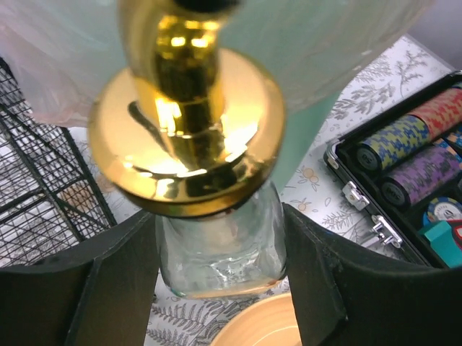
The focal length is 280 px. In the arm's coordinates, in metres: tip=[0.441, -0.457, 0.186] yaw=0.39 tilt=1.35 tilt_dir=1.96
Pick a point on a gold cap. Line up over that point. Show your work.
Gold cap: pixel (186, 124)
Going straight down, the gripper lands at: (222, 209)
Gap right in the image: about -0.009 m
Gap up in the image: about -0.003 m
Image right, in the arm's axes = (cos(yaw), sin(yaw)) = (cos(0.39), sin(0.39)) = (0.925, 0.380)
Image up, in the arm's axes = (-sin(yaw), cos(yaw)) = (-0.380, 0.925)
Move = gap right * image right + gap up * image up = -0.009 * (0.925, 0.380) + (-0.003) * (-0.380, 0.925) = (-0.007, -0.006) m
Goal = tip + move = (0.441, -0.457) + (-0.007, -0.006) = (0.434, -0.463) m
Length of the move = sqrt((-0.007)^2 + (-0.006)^2) = 0.009 m
Lined up before the move (within 0.02 m)? 0.009 < 0.02, so yes
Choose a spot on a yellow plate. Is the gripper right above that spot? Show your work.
Yellow plate: pixel (267, 324)
Going straight down, the gripper lands at: (222, 209)
Gap right in the image: about 0.039 m
Gap up in the image: about -0.056 m
Image right, in the arm's axes = (cos(yaw), sin(yaw)) = (cos(0.39), sin(0.39)) = (0.925, 0.380)
Image up, in the arm's axes = (-sin(yaw), cos(yaw)) = (-0.380, 0.925)
Move = gap right * image right + gap up * image up = 0.039 * (0.925, 0.380) + (-0.056) * (-0.380, 0.925) = (0.057, -0.037) m
Goal = tip + move = (0.441, -0.457) + (0.057, -0.037) = (0.498, -0.494) m
Length of the move = sqrt(0.057^2 + (-0.037)^2) = 0.068 m
Lined up (within 0.02 m)? 0.068 >= 0.02, so no
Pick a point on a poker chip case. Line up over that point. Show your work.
Poker chip case: pixel (397, 163)
Going straight down, the gripper lands at: (222, 209)
Gap right in the image: about 0.179 m
Gap up in the image: about 0.093 m
Image right, in the arm's axes = (cos(yaw), sin(yaw)) = (cos(0.39), sin(0.39)) = (0.925, 0.380)
Image up, in the arm's axes = (-sin(yaw), cos(yaw)) = (-0.380, 0.925)
Move = gap right * image right + gap up * image up = 0.179 * (0.925, 0.380) + 0.093 * (-0.380, 0.925) = (0.130, 0.154) m
Goal = tip + move = (0.441, -0.457) + (0.130, 0.154) = (0.571, -0.303) m
Length of the move = sqrt(0.130^2 + 0.154^2) = 0.202 m
Lined up before the move (within 0.02 m)? 0.202 >= 0.02, so no
